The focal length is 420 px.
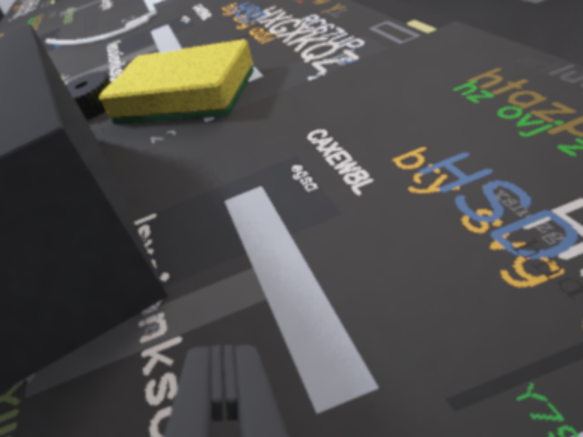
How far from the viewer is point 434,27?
13.16 inches

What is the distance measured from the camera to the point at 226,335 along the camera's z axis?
6.93 inches

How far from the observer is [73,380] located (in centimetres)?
17.1

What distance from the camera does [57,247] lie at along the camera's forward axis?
5.81 inches

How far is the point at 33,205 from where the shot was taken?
0.134 m

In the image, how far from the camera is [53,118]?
13.1cm

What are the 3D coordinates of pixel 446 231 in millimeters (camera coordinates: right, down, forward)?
(65, 5, 197)

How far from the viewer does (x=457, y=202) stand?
0.679ft

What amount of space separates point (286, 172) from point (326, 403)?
0.129 m

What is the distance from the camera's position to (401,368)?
0.158 m

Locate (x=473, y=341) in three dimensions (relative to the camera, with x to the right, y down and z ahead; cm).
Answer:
(6.1, 4.2, 16.1)

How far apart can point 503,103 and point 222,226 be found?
0.560 feet
